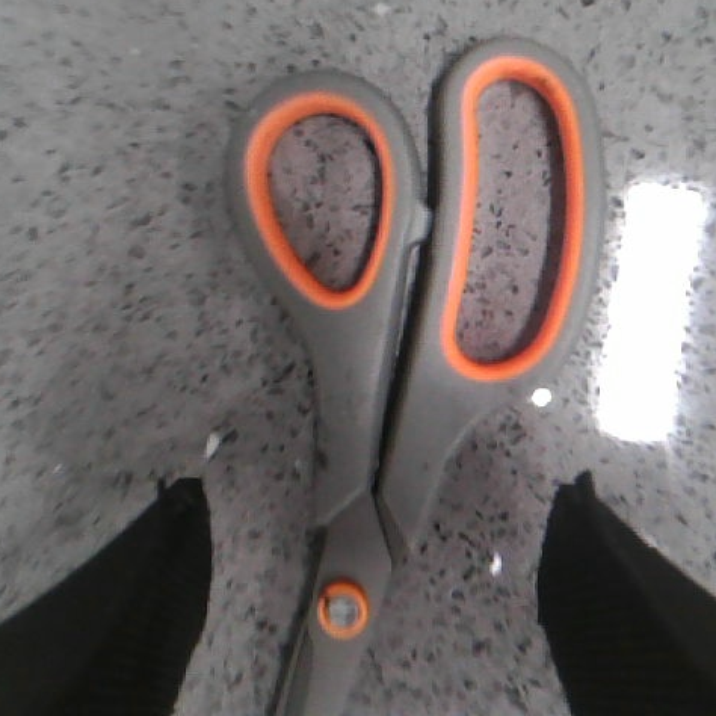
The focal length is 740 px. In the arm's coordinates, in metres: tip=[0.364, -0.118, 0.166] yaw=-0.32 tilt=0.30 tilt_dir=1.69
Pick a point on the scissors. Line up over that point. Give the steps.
Scissors: at (384, 440)
Going straight down, the gripper lands at: (397, 469)
Offset right in the picture ≈ -0.004 m
Offset up in the picture ≈ 0.005 m
Picture right, in the arm's axes = (cos(yaw), sin(yaw)) = (cos(-0.32), sin(-0.32)) = (0.949, -0.315)
Picture up, in the arm's axes = (-sin(yaw), cos(yaw)) = (0.315, 0.949)
Move = offset right × picture right + offset up × picture up = -0.004 × (0.949, -0.315) + 0.005 × (0.315, 0.949) = (-0.002, 0.006) m
Target = tip + move = (0.364, -0.118) + (-0.002, 0.006) = (0.362, -0.112) m
Length of the move = √((-0.002)² + 0.006²) = 0.006 m
Lined up before moving (within 0.02 m)? 0.006 < 0.02, so yes
